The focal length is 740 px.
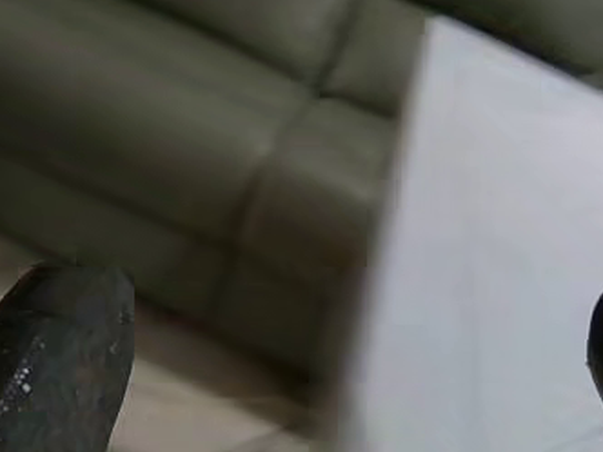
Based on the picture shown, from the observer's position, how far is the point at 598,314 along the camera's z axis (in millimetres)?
102

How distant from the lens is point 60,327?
0.249 ft

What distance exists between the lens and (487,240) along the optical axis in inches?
13.03

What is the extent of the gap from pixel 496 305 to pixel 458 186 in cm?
11.2

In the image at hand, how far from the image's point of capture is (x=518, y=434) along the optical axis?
0.212m

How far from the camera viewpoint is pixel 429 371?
0.725 feet

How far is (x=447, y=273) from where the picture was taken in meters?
0.284

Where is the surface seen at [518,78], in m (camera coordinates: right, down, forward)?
(0.183, -0.123, 0.618)

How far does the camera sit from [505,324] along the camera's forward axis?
26.8 cm

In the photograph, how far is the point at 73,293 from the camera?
0.280ft

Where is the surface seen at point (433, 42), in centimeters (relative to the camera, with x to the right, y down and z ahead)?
(10.7, -14.7, 59.6)

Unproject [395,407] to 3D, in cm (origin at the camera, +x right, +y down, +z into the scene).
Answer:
(2.6, 4.9, 19.8)

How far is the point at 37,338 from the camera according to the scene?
0.073m
